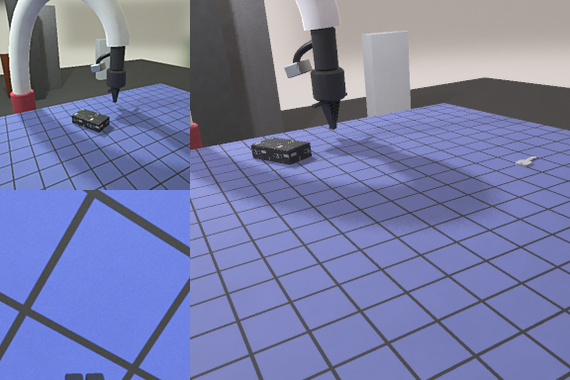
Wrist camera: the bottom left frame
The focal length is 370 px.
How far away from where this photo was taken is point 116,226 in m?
0.12

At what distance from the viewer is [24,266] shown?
0.12 m

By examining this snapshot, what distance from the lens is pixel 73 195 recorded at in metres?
0.12

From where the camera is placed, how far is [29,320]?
126mm

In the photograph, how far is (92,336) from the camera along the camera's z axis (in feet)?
0.43

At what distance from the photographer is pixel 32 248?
0.400 ft

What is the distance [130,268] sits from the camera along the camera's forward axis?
12.9 centimetres

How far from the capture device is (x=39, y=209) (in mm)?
120

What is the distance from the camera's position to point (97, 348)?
132mm
